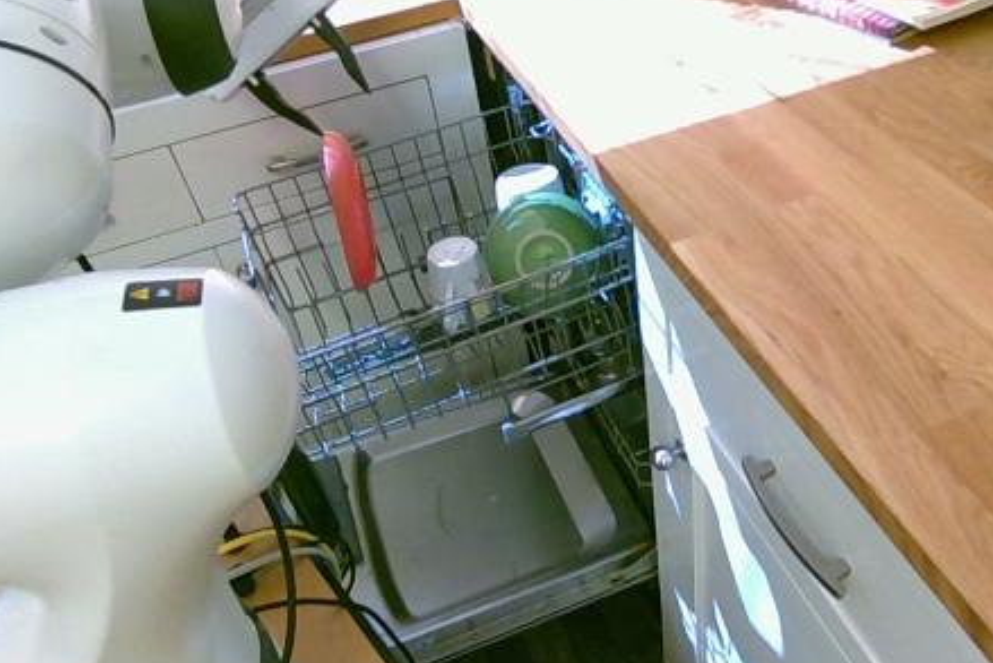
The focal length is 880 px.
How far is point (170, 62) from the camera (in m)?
0.549
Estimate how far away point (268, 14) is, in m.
0.970
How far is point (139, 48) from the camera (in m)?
0.536
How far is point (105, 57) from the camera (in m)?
0.530
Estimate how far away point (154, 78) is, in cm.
55.7
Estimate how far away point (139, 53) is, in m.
0.537
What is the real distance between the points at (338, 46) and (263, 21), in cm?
8.3
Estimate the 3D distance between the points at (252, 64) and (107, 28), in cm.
47.3
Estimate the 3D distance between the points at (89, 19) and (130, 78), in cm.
4.2
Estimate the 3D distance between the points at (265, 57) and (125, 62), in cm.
46.1
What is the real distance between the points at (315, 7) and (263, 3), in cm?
5.7
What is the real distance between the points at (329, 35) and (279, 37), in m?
0.053
